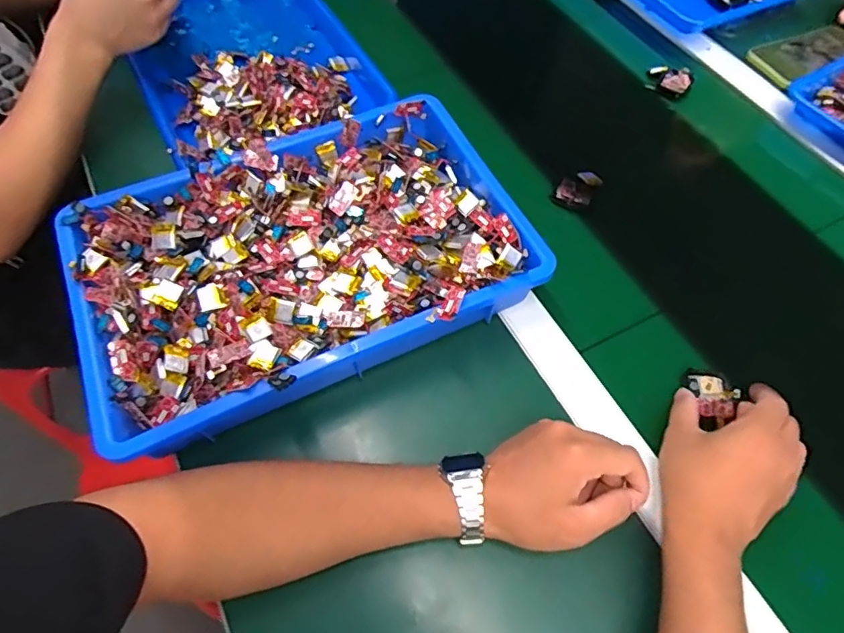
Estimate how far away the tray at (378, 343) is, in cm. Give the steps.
Edge pixels: (81, 381), (535, 230)
True span ≈ 42.5 cm
Apparent span = √((535 - 81)² + (381 - 230)²) = 478 px
Focal length ≈ 520 px
Distance = focal length × true span / apparent span = 520 × 42.5 / 478 = 46.2 cm
